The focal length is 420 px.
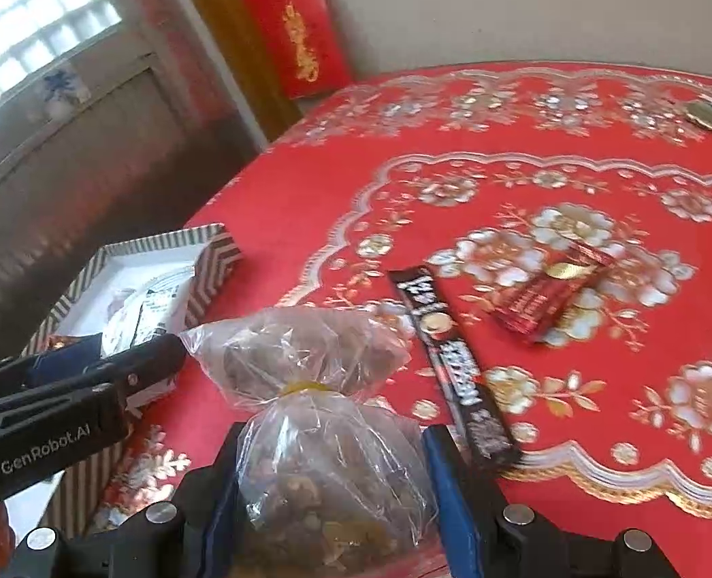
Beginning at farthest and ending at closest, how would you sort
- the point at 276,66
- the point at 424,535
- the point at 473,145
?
the point at 276,66, the point at 473,145, the point at 424,535

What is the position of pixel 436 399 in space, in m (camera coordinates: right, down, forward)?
(0.041, 0.056, 0.205)

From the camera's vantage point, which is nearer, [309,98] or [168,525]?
[168,525]

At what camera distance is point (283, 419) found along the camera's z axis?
10.2 centimetres

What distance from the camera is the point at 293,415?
0.336 feet

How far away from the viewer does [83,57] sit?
1.577 ft

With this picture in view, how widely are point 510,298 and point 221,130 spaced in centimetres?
69.4

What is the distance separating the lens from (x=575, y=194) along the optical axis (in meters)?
0.284

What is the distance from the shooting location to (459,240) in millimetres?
285

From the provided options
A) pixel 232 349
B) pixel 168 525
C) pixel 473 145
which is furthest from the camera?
pixel 473 145

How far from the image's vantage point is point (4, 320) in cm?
44.6

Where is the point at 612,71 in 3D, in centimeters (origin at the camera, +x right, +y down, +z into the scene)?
(34.8, -30.6, 43.7)

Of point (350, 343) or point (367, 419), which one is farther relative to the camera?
point (350, 343)

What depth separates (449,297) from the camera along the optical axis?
25.1 centimetres

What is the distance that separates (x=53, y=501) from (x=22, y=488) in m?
0.161

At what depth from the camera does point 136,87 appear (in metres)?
0.577

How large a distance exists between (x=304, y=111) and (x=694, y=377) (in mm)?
827

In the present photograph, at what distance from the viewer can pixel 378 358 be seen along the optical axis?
13.7 centimetres

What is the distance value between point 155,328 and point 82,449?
3.39 inches

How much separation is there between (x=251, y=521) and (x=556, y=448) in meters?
0.142

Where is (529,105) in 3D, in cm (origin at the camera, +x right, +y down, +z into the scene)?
(19.6, -21.2, 41.4)

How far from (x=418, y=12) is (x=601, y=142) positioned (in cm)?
40.4

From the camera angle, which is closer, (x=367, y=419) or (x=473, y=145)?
(x=367, y=419)
